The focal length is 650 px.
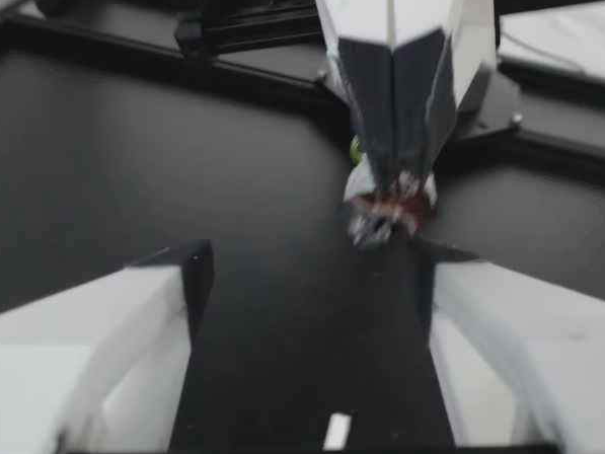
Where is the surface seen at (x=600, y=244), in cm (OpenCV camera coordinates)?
(23.2, 1.4, 49.8)

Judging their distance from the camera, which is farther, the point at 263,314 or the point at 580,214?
the point at 580,214

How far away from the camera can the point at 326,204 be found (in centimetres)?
49.6

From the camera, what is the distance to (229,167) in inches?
20.45

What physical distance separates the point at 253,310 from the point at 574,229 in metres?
0.272

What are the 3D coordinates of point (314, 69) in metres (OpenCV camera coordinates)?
(0.013, -0.164, 0.671)

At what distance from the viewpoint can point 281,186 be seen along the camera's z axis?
19.95 inches

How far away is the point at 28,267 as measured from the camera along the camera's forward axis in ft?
1.350

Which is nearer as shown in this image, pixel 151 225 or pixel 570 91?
pixel 151 225

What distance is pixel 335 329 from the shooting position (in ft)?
1.312

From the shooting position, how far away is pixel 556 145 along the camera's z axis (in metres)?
0.580

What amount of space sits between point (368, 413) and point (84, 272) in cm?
19.8

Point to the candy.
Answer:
(387, 197)

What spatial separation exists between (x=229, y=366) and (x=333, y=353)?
6.2 centimetres

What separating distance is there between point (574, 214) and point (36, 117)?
0.452 metres

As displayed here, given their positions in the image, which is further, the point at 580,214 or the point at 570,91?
the point at 570,91

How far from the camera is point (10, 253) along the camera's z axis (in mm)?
419

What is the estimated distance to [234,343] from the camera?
38.3 cm
